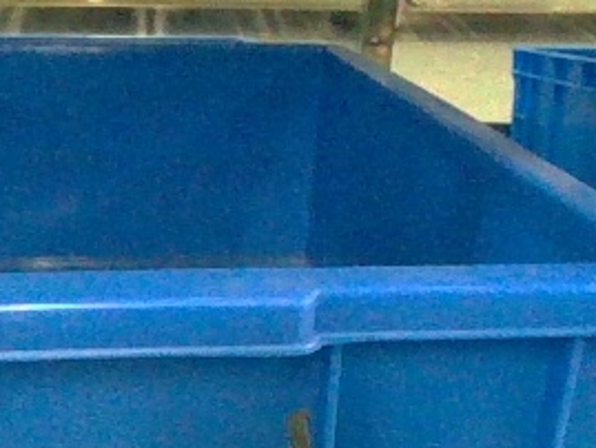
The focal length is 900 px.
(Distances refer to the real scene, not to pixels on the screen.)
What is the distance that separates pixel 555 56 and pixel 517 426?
81.1cm

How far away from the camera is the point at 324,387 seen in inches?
9.30

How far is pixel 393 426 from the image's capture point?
248 millimetres

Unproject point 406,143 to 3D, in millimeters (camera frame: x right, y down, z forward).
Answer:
(56, -42, 477)

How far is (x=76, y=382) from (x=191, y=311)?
0.037 metres

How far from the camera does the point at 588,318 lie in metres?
0.237

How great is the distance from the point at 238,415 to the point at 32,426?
0.178 ft

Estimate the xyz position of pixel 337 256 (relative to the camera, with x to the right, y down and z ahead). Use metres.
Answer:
(0.026, 0.023, 0.614)

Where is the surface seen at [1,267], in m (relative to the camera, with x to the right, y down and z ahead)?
(-0.226, 0.033, 0.665)

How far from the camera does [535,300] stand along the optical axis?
9.22 inches

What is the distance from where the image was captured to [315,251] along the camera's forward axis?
67.2cm

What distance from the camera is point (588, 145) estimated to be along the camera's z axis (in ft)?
3.064

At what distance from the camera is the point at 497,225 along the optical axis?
1.183 ft

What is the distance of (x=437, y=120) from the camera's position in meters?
0.432

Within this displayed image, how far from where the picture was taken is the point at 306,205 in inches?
27.41

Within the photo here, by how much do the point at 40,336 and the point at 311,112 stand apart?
48.8cm
